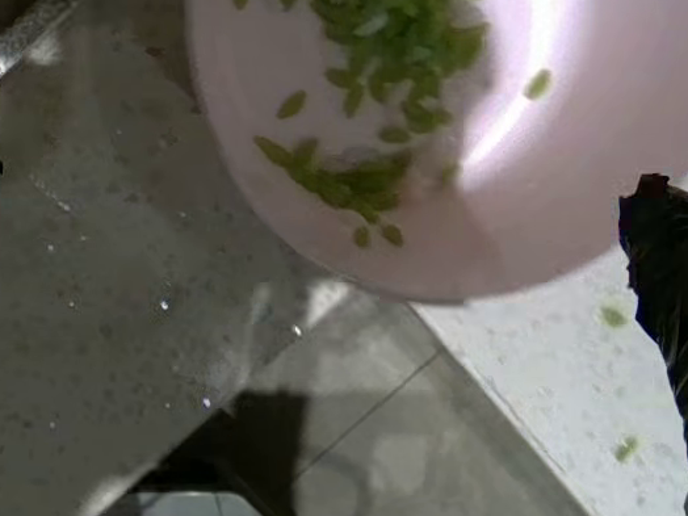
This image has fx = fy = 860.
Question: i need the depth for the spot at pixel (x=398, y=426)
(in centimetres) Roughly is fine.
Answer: The camera sees the spot at pixel (x=398, y=426) at a depth of 118 centimetres.

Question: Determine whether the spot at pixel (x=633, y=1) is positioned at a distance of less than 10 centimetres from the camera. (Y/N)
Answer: N.

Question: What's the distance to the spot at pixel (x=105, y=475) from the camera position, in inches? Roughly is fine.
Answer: In camera coordinates, the spot at pixel (x=105, y=475) has a depth of 9 inches.

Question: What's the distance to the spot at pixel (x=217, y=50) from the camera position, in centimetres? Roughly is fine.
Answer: From the viewpoint of this photo, the spot at pixel (x=217, y=50) is 21 centimetres away.

